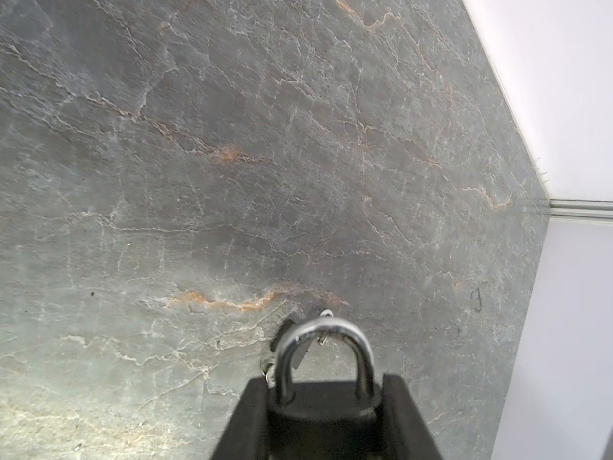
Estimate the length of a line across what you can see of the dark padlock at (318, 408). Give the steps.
Real span ≈ 2.8 cm
Opposite edges: (268, 409), (377, 407)
Span in the image = √((377 - 268)² + (409 - 407)²) = 109 px
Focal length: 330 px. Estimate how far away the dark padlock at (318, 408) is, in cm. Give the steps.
Depth = focal length × real span / span in the image = 330 × 2.8 / 109 = 8.5 cm
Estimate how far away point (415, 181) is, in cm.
40.0
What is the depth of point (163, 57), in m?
0.215
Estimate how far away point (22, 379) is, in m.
0.180
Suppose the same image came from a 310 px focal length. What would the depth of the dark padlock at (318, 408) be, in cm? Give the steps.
Depth = focal length × real span / span in the image = 310 × 2.8 / 109 = 8.0 cm
